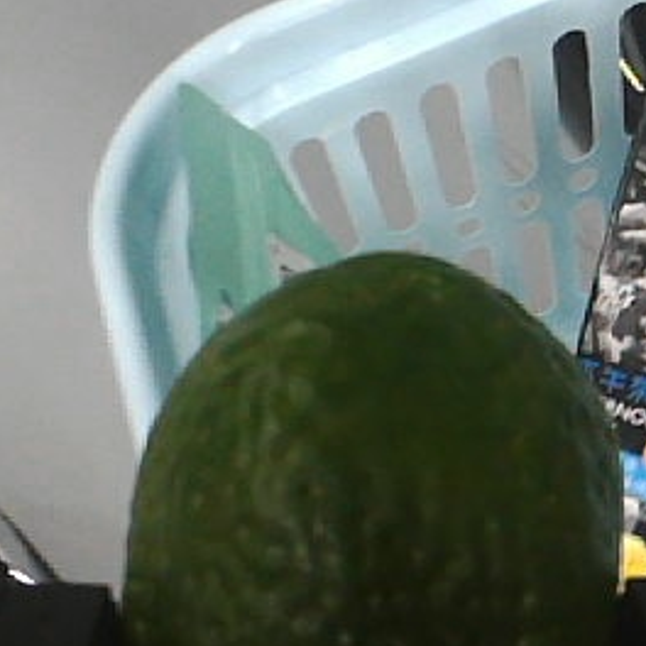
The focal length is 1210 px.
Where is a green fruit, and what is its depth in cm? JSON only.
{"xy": [375, 532], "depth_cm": 10.2}
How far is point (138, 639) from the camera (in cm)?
11.4
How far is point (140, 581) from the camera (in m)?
0.114
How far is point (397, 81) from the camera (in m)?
0.299
